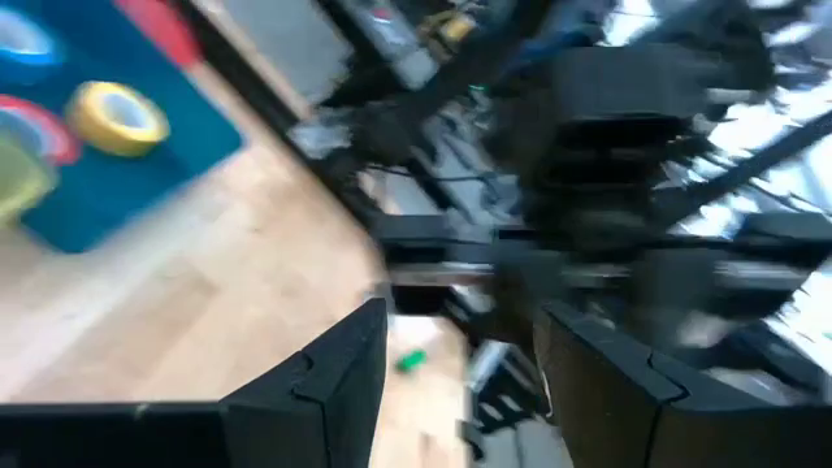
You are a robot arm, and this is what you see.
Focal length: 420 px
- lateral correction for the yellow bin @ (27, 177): left
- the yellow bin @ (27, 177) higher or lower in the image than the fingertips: higher
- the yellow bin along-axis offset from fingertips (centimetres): 12.8
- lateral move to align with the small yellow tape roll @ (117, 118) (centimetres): left by 26.1
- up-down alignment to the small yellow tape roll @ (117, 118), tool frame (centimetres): up by 3.0
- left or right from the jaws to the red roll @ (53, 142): left
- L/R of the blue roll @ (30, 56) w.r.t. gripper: left
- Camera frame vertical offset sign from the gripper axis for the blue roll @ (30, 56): up
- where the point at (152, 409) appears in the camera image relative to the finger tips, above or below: below
